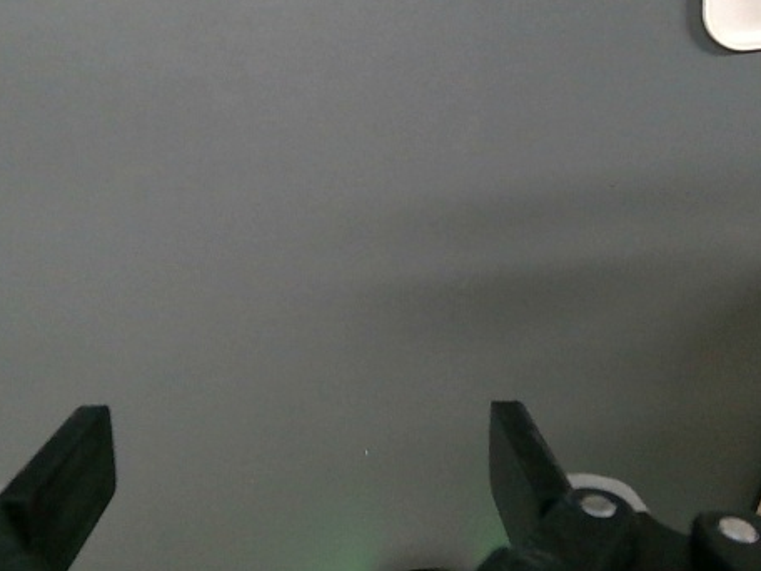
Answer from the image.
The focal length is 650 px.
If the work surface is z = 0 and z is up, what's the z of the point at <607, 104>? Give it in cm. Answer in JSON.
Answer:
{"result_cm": 0.0}
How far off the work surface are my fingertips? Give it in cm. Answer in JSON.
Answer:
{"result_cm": 41.7}
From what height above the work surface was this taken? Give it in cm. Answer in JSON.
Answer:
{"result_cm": 56.2}
